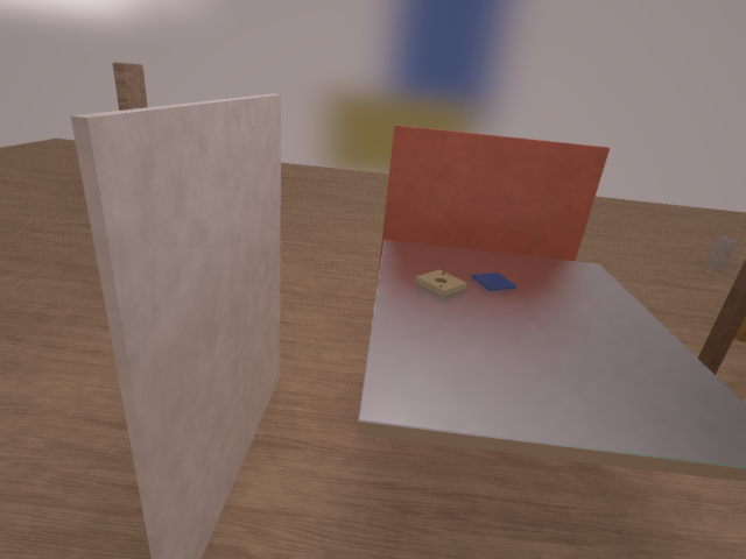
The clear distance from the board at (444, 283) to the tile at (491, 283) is 0.057m.
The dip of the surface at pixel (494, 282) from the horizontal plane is 1°.
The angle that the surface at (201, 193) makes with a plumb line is 0°.
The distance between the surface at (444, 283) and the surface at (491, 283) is 0.143m.
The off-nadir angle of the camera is 65°.
